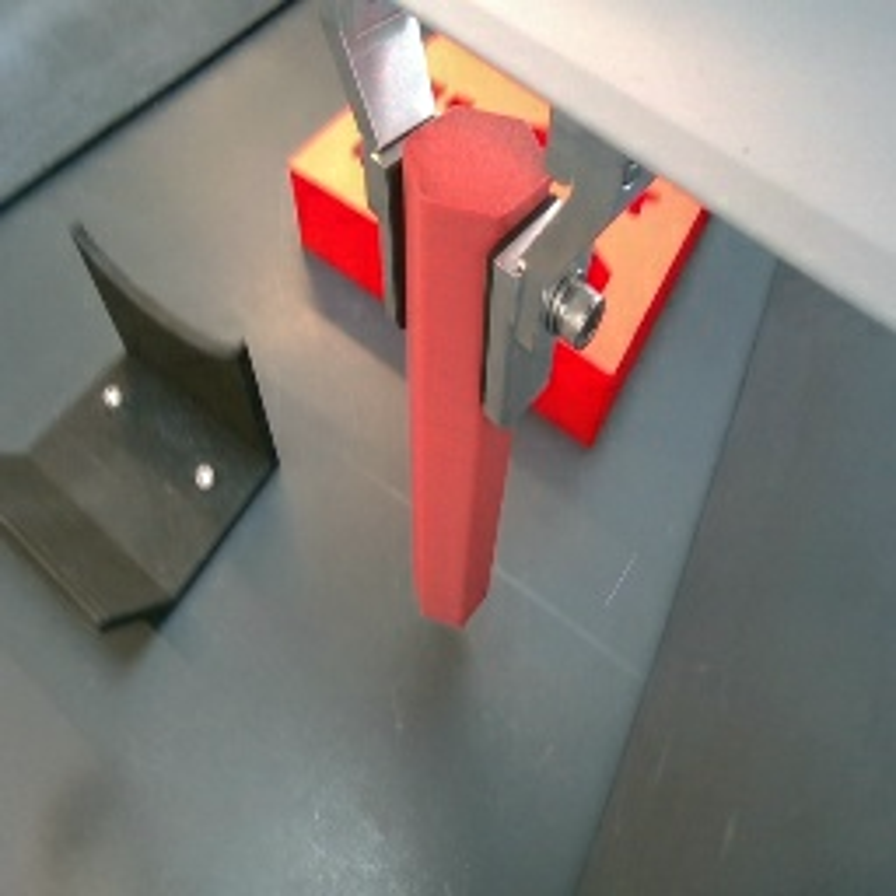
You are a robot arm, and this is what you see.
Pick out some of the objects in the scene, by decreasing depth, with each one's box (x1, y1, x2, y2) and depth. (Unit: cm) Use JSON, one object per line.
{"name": "red plastic block", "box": [290, 38, 707, 444], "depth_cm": 31.3}
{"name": "black plastic bracket", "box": [0, 224, 276, 630], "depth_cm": 28.7}
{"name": "red plastic block", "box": [402, 108, 550, 626], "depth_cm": 12.6}

